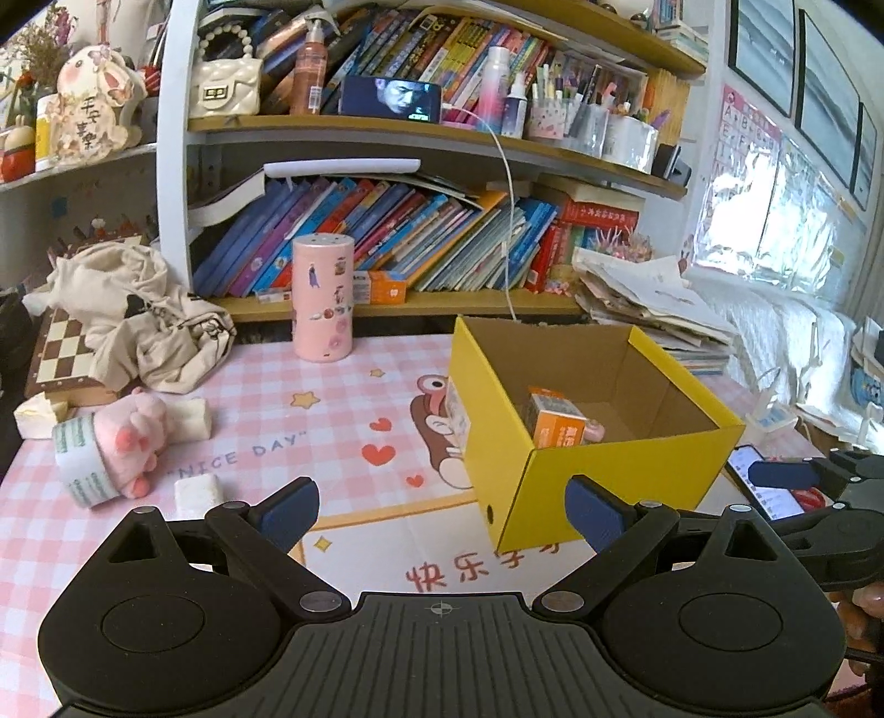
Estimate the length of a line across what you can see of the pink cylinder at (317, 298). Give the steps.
True size ~ 8.3 cm
Edge pixels: (291, 298), (353, 298)
Size in the image = 353 - 291 = 62 px
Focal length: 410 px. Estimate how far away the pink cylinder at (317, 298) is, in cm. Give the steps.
Distance from the camera = focal length * true size / size in the image = 410 * 8.3 / 62 = 54.9 cm
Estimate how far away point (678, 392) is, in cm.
41.0
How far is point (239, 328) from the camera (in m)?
0.619
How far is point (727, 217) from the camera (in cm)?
116.7
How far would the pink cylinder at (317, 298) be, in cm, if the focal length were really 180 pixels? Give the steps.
Distance from the camera = focal length * true size / size in the image = 180 * 8.3 / 62 = 24.1 cm
